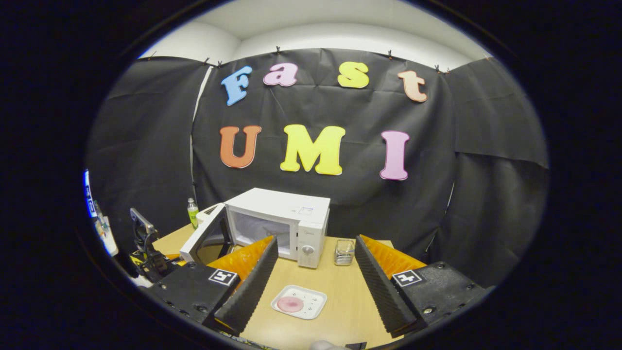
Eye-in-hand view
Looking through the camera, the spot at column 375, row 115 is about 76.3 cm away.
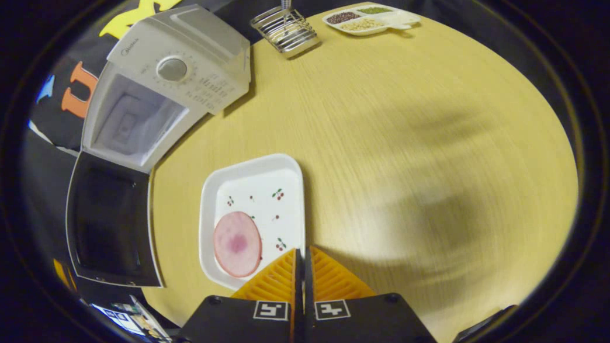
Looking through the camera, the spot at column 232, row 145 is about 24.7 cm away.
